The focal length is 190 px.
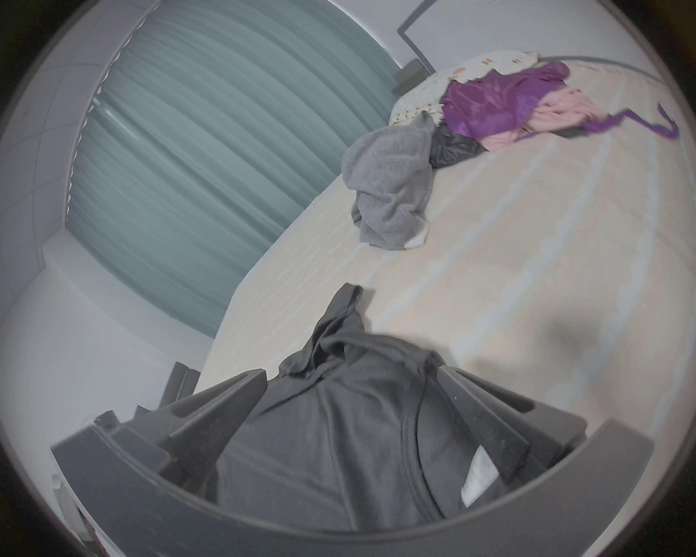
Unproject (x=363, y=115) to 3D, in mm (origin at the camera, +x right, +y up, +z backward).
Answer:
(114, 1167, -1079)

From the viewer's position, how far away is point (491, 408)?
0.160 feet

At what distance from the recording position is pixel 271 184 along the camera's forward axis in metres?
1.253

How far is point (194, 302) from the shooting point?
1.745 m

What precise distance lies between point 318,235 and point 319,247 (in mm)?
80

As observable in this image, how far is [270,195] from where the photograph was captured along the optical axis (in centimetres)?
129.8

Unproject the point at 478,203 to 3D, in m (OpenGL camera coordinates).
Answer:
(0.159, 0.090, -0.190)

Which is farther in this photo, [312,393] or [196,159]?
[196,159]

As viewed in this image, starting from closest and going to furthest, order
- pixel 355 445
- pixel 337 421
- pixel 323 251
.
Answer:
pixel 355 445, pixel 337 421, pixel 323 251

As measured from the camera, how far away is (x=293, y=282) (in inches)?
17.88

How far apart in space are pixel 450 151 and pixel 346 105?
126.3 cm

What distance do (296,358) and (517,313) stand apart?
23.7 centimetres

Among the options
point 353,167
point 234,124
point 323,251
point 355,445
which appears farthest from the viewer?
point 234,124

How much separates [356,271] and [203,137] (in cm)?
157.8

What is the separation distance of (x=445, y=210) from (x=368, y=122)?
4.491 ft

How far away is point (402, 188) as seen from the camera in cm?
23.9

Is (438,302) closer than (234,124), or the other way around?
(438,302)

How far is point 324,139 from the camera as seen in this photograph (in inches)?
44.83

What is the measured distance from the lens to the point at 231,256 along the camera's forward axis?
153.1cm

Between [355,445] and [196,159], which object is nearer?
[355,445]

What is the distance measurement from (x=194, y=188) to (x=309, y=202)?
94.6 centimetres

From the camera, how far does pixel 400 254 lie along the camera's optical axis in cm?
24.0

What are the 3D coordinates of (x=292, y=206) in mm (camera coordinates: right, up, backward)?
(-432, 567, -1381)
